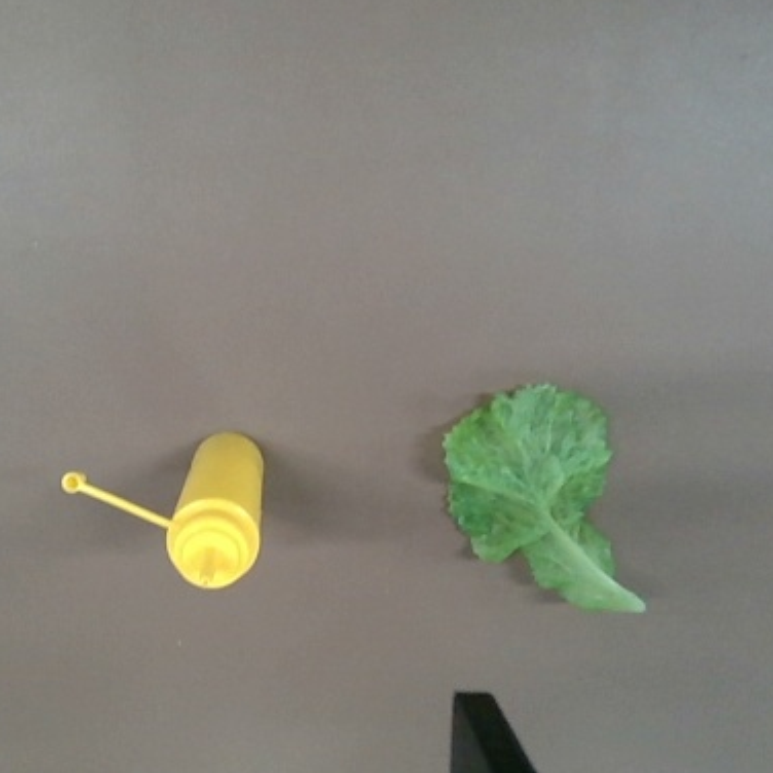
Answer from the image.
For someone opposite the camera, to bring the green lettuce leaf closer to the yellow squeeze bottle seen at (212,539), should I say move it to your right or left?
right

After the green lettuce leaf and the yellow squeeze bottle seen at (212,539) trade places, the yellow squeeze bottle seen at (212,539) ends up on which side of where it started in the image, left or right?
right

